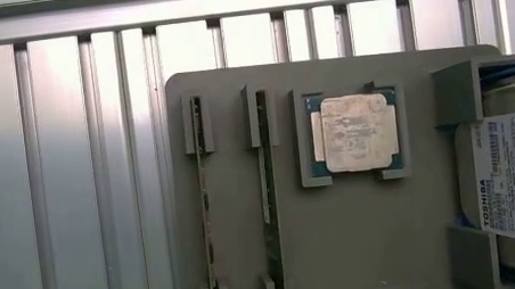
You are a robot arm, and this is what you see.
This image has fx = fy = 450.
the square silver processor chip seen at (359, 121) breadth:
1.7 in
